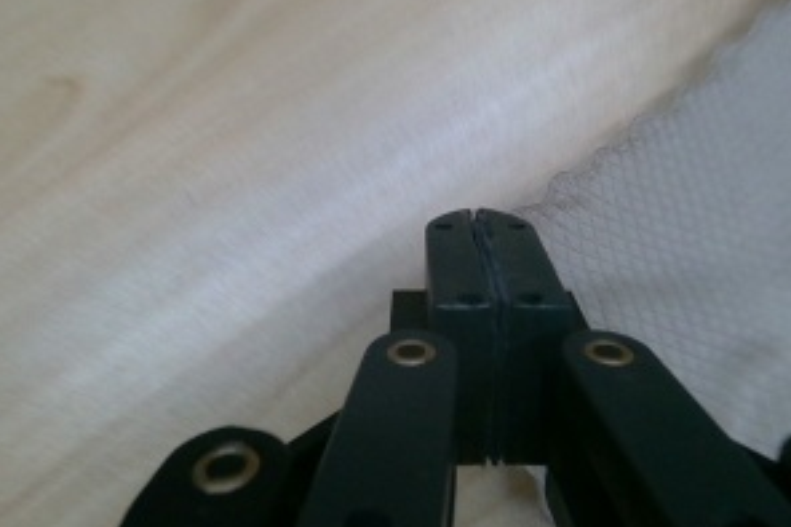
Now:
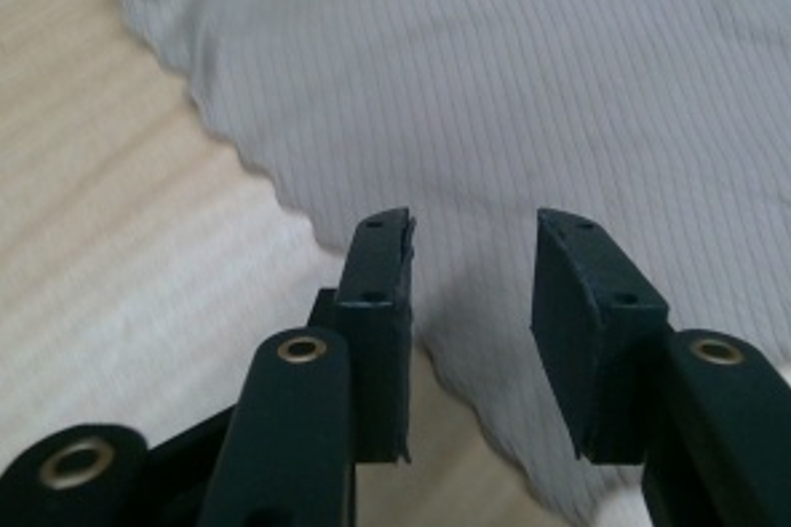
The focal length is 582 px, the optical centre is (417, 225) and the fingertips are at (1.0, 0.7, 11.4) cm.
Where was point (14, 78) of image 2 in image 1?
[204, 242]
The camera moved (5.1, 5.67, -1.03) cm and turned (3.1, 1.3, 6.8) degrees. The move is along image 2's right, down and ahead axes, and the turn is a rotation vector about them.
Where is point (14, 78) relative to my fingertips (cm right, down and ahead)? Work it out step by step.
In image 1: (204, 242)
Lens distortion: small
Without the rotation = (204, 242) rotated by (-3.1, -1.3, -6.8) degrees = (193, 300)
Shift in y = 300 − 78 = 222 px
Pixels from centre = 300 − 225 = 75 px
Depth = (focal length × move down − pixels from centre × move ahead) / shift = (582 × 5.67 − 75 × (-1.03)) / 222 = (3299.94 − (-77.25)) / 222 = 3377.19 / 222 = 15.2 cm
Right of the camera = (x − centre x) × depth / focal length = (14 − 417) × 15.2 / 582 = -10.5 cm
Down from the camera = (y − centre y) × depth / focal length = (78 − 225) × 15.2 / 582 = -3.8 cm
Offset = (right, down, depth) − fingertips = (-10.5, -3.8, 15.2) − (1.0, 0.7, 11.4) = (-11.5, -4.5, 3.8) cm
Would the fingertips close on that exact spot? no
